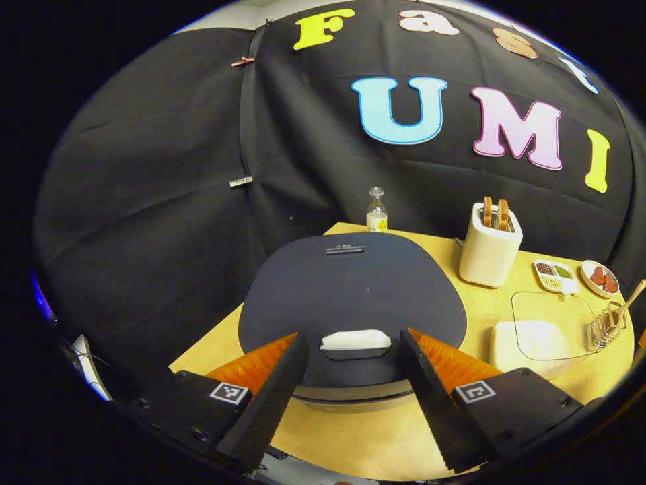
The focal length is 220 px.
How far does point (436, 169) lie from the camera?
0.587 metres

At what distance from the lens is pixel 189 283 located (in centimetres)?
67.9

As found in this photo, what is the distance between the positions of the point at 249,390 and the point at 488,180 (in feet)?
2.539

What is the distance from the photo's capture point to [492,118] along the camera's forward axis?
40.3 centimetres

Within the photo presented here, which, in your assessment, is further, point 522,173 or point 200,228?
point 200,228

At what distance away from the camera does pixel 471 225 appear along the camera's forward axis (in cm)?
40.6

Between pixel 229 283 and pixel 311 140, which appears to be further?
pixel 229 283

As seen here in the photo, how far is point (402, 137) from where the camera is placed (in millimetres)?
593

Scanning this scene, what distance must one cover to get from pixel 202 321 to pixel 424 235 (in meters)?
0.922

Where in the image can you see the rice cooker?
(353, 289)

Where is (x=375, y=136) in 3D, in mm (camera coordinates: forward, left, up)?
(633, -166, 412)

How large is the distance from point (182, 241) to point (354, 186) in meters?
0.660

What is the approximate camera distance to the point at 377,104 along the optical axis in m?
0.576

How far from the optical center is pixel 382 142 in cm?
63.3

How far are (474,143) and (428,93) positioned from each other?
0.786 feet

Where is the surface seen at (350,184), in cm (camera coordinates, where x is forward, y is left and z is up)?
(74.2, -9.4, 23.8)

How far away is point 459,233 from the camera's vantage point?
628 millimetres

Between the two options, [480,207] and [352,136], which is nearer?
[480,207]
